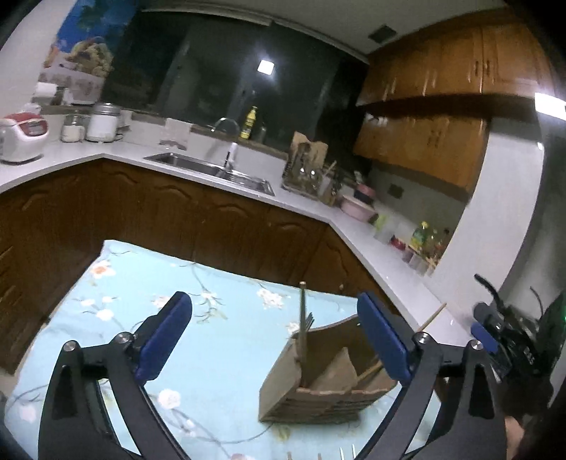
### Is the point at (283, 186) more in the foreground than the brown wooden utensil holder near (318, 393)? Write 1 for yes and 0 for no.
0

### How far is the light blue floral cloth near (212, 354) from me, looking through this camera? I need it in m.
0.31 m

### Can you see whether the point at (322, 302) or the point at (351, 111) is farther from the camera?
The point at (351, 111)

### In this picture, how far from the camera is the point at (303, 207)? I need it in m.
1.29 m

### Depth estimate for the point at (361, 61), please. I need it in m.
1.46 m

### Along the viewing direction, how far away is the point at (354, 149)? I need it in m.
1.69 m

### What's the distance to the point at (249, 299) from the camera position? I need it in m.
0.47 m

